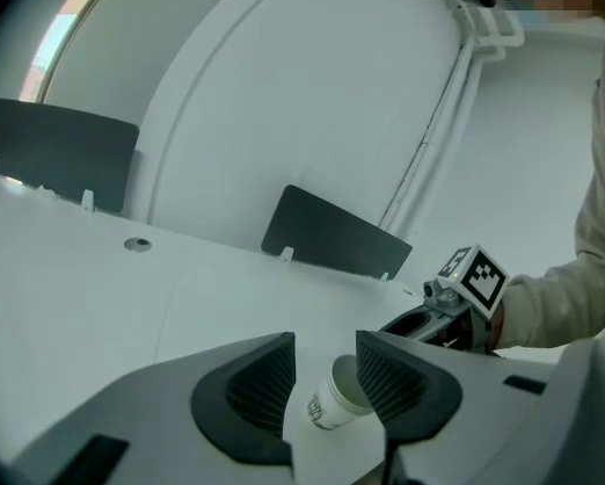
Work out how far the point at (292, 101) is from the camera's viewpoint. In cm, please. 48 cm
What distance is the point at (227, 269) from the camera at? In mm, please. 429 mm
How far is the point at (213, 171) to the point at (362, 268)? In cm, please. 69 cm
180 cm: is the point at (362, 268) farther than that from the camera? no
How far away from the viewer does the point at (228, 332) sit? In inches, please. 11 in
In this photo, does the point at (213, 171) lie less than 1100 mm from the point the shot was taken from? yes
